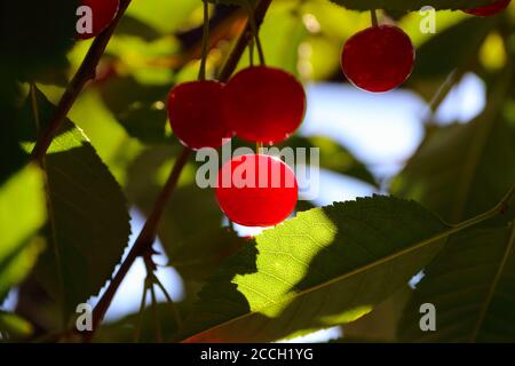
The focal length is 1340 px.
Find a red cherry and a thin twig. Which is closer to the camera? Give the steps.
Red cherry: pixel (264, 104), depth: about 32.2 cm
Thin twig: pixel (140, 241), depth: about 37.4 cm
Depths: 32.2 < 37.4
Answer: red cherry
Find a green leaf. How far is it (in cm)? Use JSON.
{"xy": [317, 271], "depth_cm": 33.0}
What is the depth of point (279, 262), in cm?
32.7
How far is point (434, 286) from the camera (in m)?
0.37
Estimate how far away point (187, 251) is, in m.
0.42
